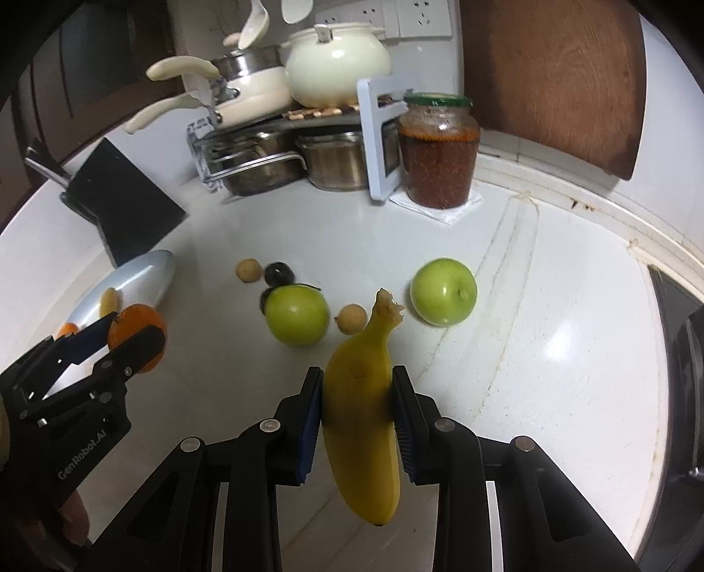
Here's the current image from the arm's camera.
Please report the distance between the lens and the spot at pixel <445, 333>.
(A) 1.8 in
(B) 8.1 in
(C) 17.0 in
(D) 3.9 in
(B)

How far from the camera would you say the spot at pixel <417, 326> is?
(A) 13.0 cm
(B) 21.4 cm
(B)

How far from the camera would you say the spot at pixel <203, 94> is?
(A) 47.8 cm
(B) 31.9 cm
(B)

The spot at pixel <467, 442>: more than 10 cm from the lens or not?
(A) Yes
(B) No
(B)

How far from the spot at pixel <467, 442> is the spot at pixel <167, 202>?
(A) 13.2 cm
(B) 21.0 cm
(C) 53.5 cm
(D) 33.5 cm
(C)

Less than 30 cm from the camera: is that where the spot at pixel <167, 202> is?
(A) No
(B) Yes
(A)

